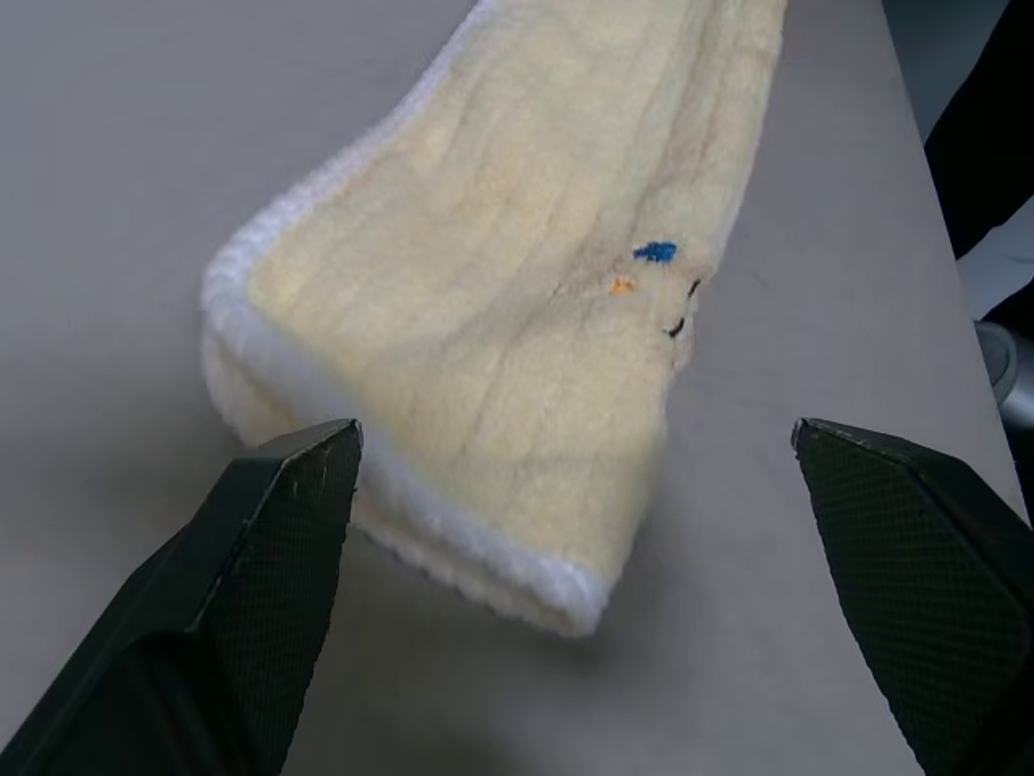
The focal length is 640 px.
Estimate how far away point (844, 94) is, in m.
0.264
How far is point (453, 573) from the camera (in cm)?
12.2
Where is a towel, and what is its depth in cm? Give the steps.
Pixel: (479, 286)
Endpoints: (279, 198), (692, 323)
Span in the image = √((692 - 279)² + (323 - 198)²) = 432 px
Real span ≈ 11.3 cm
Distance = focal length · real span / span in the image = 640 · 11.3 / 432 = 16.7 cm
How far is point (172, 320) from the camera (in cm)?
15.1
